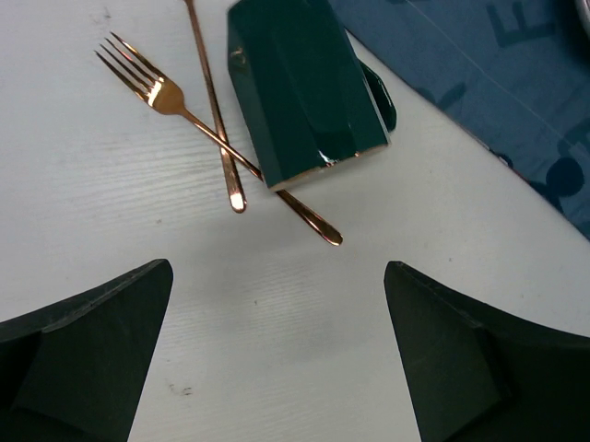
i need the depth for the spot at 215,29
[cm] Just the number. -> 25.3
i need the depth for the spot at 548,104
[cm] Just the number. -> 29.3
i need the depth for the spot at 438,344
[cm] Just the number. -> 9.5
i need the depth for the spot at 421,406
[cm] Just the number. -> 10.8
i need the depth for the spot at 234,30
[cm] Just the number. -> 20.5
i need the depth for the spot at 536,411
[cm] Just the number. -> 6.1
